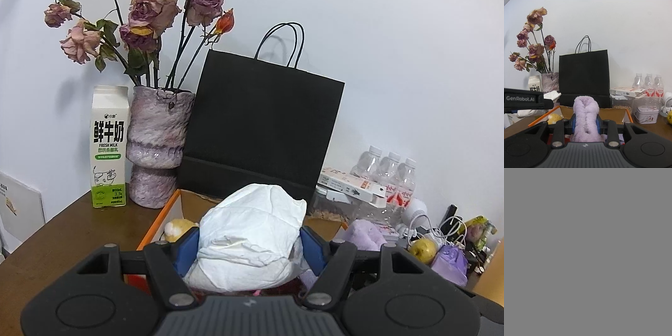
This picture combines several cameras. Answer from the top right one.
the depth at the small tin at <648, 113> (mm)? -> Looks like 348 millimetres.
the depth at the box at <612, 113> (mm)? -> Looks like 398 millimetres.
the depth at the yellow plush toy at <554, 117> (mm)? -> Looks like 334 millimetres.
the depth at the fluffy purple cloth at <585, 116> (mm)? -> Looks like 110 millimetres.
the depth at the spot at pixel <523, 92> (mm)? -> Looks like 80 millimetres.
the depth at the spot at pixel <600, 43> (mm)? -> Looks like 509 millimetres.
